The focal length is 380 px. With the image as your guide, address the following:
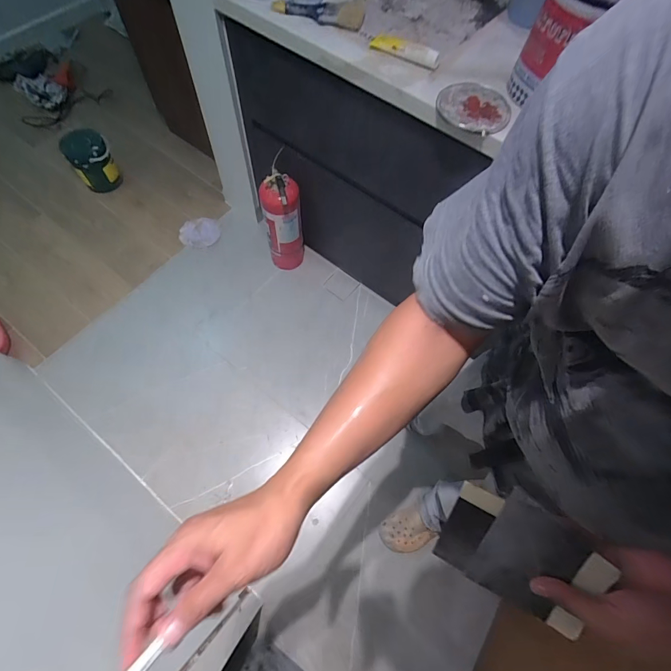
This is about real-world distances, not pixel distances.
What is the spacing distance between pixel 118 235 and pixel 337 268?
1.053 m

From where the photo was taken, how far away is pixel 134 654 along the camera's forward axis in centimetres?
26.3

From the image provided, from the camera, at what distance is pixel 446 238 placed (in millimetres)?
365

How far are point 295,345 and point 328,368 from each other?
18.1 centimetres

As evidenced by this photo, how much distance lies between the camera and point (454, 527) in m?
0.416

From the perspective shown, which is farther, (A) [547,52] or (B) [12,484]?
(B) [12,484]

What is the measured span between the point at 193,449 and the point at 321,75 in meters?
1.232

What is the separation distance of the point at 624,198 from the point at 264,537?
33.2 centimetres

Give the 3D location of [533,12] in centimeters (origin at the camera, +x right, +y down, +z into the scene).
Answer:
(46.7, -76.1, 88.5)

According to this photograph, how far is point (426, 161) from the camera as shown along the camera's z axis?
85.7 centimetres

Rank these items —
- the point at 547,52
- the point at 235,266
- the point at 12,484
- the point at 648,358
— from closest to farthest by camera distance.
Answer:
the point at 648,358 < the point at 547,52 < the point at 12,484 < the point at 235,266

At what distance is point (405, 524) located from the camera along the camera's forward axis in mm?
1199

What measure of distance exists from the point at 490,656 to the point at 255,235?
173.3 cm

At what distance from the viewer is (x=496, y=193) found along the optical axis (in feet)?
0.934

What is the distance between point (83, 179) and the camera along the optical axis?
1.932 metres

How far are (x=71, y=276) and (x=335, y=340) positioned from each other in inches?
55.65

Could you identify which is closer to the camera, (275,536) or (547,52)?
(275,536)

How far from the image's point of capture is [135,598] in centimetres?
27.5

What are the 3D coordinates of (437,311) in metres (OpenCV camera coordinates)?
(0.097, -0.023, 0.358)

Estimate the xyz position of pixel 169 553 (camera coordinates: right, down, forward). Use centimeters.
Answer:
(-12.6, 16.6, 28.5)

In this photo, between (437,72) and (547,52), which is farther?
(437,72)

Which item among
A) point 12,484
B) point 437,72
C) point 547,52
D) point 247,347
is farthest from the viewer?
point 247,347

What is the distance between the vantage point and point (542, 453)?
401 mm
